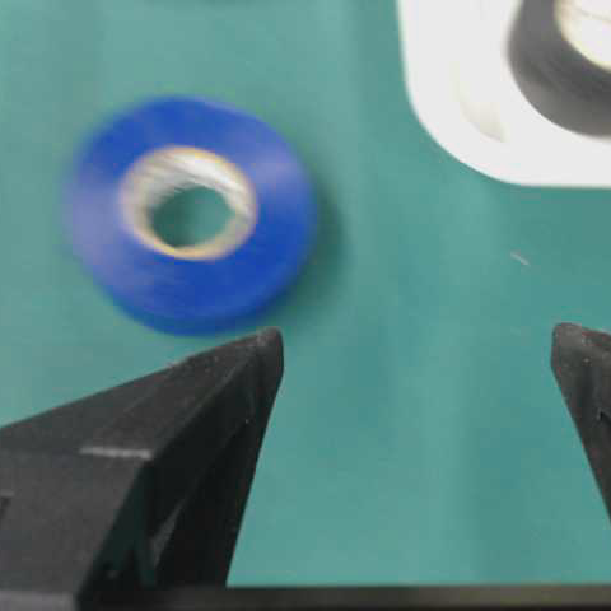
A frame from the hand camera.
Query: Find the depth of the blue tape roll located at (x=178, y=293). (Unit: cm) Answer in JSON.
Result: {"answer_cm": 25}
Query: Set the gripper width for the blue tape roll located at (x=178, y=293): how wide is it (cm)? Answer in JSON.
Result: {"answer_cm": 7}
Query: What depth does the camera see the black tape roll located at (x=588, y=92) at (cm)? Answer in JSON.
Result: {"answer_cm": 29}
